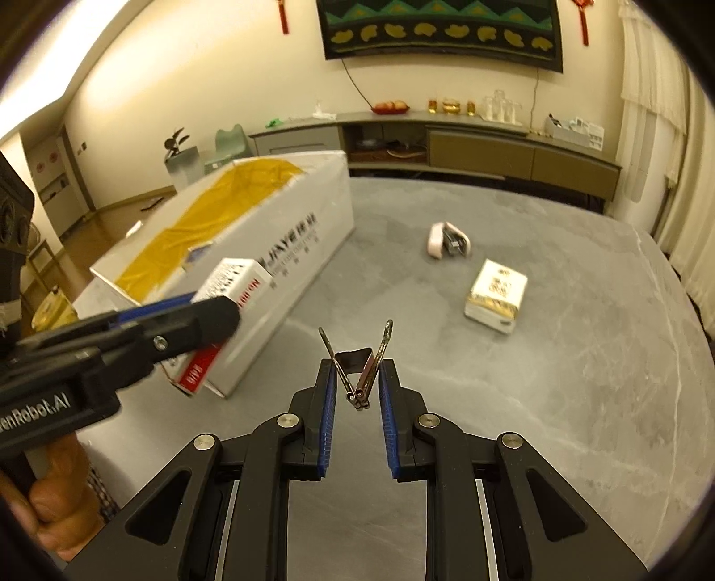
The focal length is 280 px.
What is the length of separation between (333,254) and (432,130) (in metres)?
1.228

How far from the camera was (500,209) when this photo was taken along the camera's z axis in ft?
1.367

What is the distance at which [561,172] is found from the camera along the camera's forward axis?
3.449 feet

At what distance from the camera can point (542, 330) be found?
239mm

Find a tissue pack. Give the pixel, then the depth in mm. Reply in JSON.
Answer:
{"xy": [496, 295], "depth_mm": 249}

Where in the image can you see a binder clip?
(360, 371)

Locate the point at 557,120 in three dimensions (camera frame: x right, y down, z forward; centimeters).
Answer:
(123.1, -106.3, 106.4)

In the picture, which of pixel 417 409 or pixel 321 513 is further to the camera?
pixel 321 513

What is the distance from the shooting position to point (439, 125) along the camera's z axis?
1.180m

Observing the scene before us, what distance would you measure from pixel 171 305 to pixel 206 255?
0.072m

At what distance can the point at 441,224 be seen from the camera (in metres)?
0.355

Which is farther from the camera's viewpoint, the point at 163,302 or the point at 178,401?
the point at 178,401

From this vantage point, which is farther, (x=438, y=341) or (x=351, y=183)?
(x=351, y=183)

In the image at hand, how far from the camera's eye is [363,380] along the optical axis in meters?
0.118

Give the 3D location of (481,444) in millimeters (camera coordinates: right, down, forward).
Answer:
(39, 45, 69)

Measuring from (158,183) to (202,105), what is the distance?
129.1 cm

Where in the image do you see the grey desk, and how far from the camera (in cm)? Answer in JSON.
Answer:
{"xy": [581, 358], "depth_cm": 20.6}

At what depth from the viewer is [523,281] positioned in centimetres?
25.9

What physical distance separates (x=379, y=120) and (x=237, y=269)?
1.458 metres

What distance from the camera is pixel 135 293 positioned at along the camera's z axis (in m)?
0.303
